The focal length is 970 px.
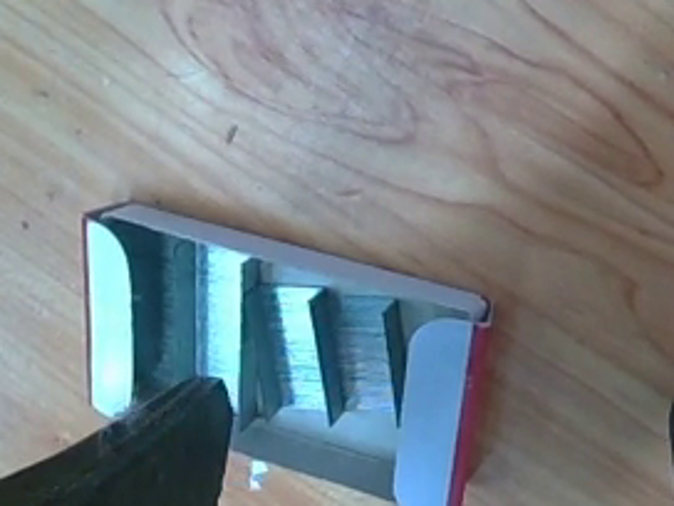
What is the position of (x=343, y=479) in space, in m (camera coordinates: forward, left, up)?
(0.168, -0.001, -0.039)

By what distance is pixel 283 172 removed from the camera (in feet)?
0.528

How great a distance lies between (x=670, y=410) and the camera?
14.6 centimetres

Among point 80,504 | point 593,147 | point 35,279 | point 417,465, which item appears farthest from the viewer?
point 35,279

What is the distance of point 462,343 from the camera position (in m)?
0.146

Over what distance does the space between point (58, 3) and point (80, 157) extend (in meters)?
0.026

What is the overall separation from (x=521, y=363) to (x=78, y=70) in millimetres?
89

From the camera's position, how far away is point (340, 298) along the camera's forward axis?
16.2 centimetres

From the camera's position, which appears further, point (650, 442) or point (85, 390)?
point (85, 390)

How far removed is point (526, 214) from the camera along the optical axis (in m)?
0.145

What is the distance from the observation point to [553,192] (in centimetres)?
14.2

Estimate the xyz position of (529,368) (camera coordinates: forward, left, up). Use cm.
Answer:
(15.4, -3.1, -1.9)

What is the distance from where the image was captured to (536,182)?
142 mm

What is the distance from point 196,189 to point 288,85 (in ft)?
0.088

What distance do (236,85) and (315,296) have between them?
0.036m

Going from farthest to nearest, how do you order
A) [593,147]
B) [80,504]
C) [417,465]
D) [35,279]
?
[35,279] > [417,465] > [593,147] > [80,504]

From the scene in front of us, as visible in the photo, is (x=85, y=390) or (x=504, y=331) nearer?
(x=504, y=331)

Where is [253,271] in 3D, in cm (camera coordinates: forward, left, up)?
(16.6, 1.3, -0.3)

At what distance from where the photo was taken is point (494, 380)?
0.518ft

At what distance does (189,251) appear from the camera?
0.169 m

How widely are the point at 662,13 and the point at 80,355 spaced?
128 mm

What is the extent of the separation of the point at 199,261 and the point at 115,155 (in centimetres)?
2.4
